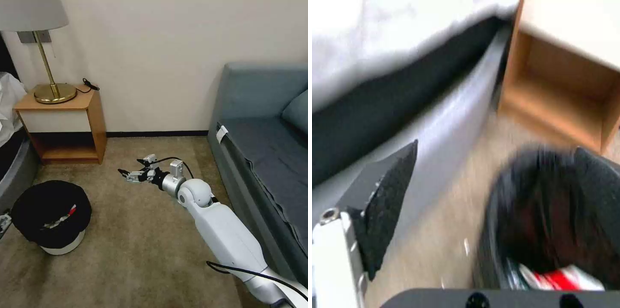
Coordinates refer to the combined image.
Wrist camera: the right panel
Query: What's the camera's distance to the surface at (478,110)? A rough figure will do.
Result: 647 millimeters.
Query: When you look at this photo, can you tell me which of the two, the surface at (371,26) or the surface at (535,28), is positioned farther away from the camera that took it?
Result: The surface at (535,28).
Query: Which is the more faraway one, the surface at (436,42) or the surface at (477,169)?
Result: The surface at (477,169).
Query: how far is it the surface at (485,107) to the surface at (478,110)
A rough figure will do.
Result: 82 millimeters.
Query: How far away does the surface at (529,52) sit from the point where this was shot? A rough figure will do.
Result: 965 millimeters.
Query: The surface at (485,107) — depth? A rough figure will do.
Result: 723 millimeters.
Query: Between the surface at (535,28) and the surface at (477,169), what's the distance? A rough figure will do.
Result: 375 millimeters.
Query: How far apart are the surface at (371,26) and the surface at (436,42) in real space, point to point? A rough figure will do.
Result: 160 millimeters.
